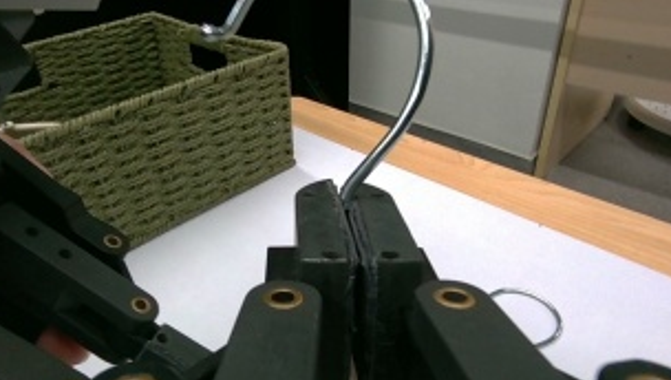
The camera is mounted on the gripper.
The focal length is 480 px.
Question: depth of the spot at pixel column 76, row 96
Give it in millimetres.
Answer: 540 mm

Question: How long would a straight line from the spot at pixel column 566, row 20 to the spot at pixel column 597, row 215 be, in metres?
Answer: 1.060 m

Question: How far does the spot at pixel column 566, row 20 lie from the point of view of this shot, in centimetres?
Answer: 131.0 cm

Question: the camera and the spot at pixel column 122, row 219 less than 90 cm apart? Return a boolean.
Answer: true

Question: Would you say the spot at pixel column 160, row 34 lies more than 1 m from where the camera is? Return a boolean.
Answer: false

